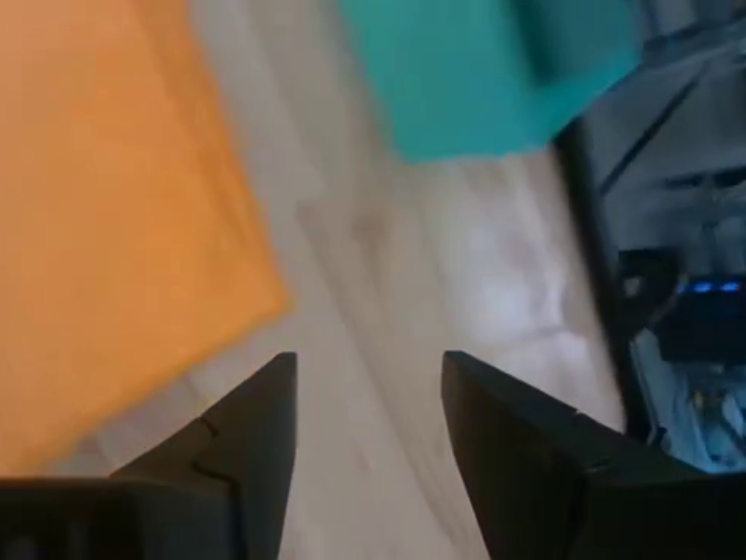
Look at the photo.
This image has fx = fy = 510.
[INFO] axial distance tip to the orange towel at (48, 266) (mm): 49
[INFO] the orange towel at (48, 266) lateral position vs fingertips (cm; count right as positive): -9
